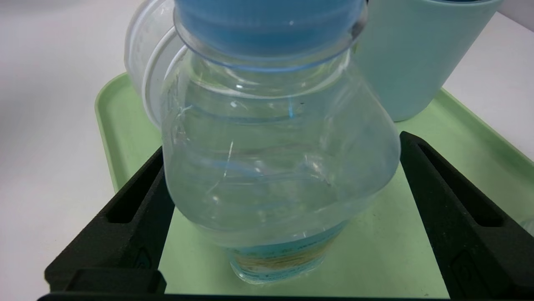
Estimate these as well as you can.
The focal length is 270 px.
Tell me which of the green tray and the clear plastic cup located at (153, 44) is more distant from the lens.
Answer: green tray
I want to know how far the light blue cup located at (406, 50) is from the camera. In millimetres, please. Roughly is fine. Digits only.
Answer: 157
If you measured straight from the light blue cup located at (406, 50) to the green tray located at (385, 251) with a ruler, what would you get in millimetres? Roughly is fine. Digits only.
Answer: 123
